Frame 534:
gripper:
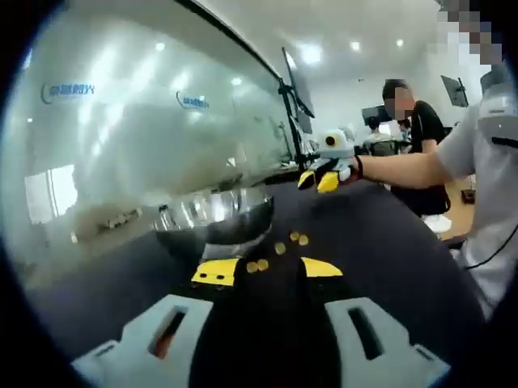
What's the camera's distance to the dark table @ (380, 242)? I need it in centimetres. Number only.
19.4
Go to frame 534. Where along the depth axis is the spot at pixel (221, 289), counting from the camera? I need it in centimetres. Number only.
7.2
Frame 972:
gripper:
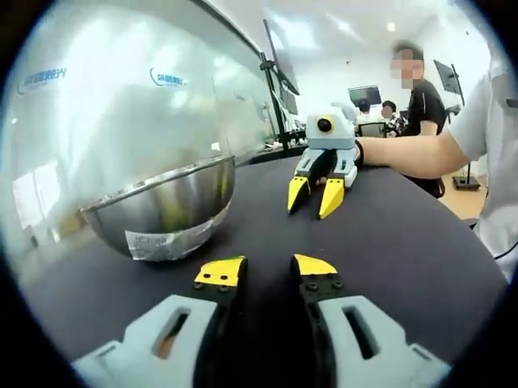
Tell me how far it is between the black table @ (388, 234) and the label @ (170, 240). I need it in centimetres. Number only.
19.0
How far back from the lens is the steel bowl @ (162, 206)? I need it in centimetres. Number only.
10.3
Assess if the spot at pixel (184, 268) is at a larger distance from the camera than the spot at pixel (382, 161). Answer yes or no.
No.
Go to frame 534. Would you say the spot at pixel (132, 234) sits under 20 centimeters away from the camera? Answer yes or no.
No.
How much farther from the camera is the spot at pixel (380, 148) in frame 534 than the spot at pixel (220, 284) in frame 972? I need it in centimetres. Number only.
206.4
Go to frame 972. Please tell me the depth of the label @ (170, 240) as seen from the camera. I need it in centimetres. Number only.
11.3
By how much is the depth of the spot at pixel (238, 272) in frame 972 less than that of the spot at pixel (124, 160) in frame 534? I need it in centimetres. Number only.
36.4
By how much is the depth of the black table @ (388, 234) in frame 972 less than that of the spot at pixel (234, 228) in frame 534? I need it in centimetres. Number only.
5.2
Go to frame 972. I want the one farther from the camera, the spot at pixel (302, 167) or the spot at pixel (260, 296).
spot at pixel (302, 167)
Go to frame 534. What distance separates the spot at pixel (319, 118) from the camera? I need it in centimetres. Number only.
339.8
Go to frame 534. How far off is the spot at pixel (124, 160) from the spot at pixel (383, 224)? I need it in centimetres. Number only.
73.5
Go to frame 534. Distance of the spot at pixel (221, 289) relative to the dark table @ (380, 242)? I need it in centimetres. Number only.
22.5
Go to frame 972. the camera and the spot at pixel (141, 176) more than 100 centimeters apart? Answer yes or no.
No.
